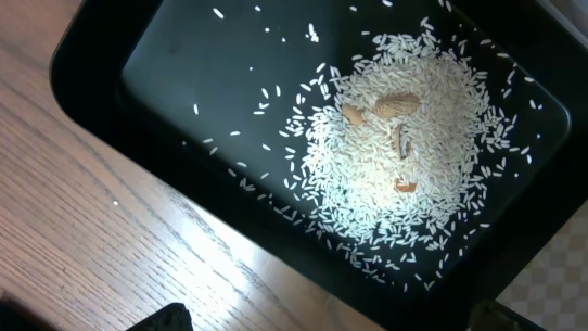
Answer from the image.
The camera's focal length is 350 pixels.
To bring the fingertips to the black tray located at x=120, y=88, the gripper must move 126 millimeters left, 37 millimeters up and 149 millimeters forward.
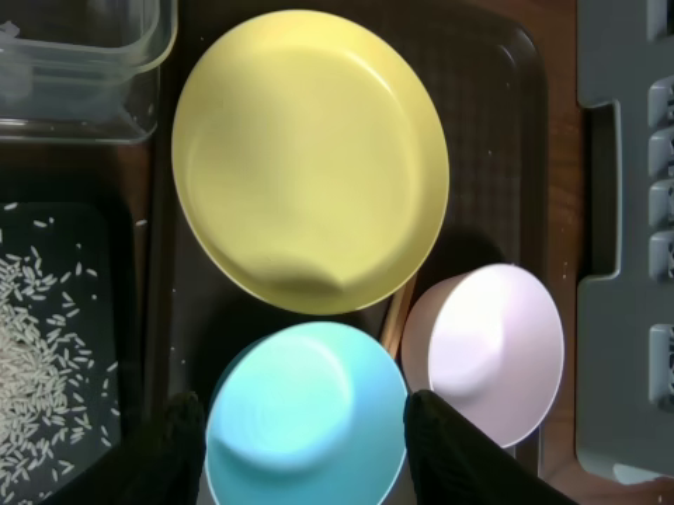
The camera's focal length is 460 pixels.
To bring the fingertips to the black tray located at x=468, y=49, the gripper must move 129 millimeters right, 59 millimeters up and 314 millimeters forward.
